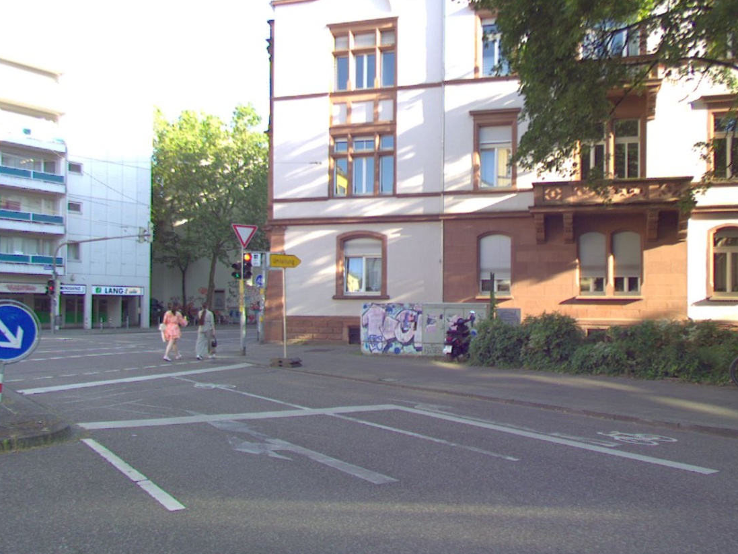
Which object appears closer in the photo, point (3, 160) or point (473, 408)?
point (473, 408)

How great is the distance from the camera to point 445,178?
81.8 feet

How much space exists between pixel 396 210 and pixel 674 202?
9.80 metres

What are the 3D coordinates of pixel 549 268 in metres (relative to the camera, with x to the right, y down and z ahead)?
(6.44, -0.28, 23.59)

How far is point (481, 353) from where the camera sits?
17.1 meters

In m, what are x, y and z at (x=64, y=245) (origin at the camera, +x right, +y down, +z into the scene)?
(-20.99, -2.11, 47.60)

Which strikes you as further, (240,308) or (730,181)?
(240,308)

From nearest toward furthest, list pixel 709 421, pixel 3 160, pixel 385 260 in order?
pixel 709 421
pixel 385 260
pixel 3 160

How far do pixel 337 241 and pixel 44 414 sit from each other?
18.5 meters

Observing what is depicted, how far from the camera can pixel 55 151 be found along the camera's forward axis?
4731 cm

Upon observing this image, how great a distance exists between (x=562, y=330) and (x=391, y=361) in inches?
223

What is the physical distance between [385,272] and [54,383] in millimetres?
14224

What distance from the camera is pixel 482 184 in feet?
82.5

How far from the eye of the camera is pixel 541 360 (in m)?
16.0

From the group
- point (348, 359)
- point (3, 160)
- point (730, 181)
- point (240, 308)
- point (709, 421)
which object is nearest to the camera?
point (709, 421)

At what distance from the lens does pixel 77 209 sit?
50303mm

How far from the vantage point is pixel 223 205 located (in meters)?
68.8

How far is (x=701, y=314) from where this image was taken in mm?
22075

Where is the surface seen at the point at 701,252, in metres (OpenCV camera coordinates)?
(11.24, -0.80, 22.17)

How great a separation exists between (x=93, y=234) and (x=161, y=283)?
19703 mm

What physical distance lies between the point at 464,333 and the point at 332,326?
9.44 meters

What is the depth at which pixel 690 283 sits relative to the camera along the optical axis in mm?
22178

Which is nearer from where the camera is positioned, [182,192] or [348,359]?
[348,359]
